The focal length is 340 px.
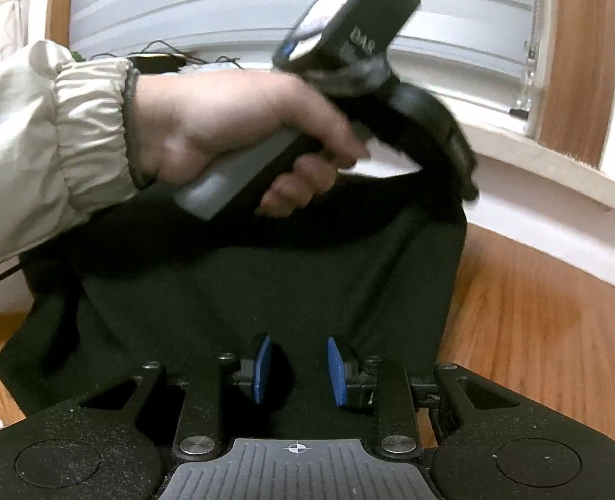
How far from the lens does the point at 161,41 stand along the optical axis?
636mm

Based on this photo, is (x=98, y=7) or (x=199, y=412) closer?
(x=199, y=412)

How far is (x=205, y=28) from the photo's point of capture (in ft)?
1.854

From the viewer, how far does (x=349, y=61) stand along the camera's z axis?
0.546 ft

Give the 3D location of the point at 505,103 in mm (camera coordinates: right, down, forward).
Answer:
(235, -177, 334)

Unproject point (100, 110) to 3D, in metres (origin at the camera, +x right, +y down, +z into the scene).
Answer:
(-0.112, -0.078, 0.153)

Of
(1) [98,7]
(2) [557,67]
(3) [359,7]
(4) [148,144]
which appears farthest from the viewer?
(1) [98,7]

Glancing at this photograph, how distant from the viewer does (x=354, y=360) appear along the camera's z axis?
10.4cm

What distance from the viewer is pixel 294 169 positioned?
20.1 cm

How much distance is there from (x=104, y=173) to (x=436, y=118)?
0.634ft

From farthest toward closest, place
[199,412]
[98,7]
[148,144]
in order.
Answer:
[98,7] > [148,144] > [199,412]

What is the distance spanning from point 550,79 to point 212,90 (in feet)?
1.097

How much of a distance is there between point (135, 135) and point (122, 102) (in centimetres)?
2.2

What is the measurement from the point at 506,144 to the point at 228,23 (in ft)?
1.718

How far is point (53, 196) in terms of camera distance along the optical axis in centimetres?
15.6

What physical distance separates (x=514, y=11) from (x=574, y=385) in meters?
0.433

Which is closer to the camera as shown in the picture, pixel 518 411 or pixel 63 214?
pixel 518 411

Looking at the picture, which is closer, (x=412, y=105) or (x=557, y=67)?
(x=412, y=105)

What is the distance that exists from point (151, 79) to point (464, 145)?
198mm

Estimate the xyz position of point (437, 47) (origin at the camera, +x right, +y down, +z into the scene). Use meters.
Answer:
(0.182, -0.285, 0.399)

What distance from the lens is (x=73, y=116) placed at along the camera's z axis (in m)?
0.146

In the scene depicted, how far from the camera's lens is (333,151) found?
7.81 inches

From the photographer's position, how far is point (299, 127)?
0.617ft
